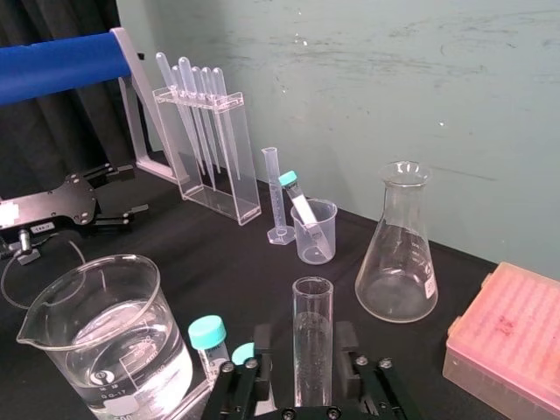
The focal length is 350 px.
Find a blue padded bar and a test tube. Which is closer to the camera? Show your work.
Blue padded bar: at (39, 69), depth ~ 50.5 cm
Test tube: at (206, 332), depth ~ 20.8 cm
Compare the depths: 20.8 < 50.5
Closer: test tube
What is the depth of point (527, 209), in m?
0.607
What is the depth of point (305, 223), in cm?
41.9
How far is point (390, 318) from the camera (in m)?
0.351
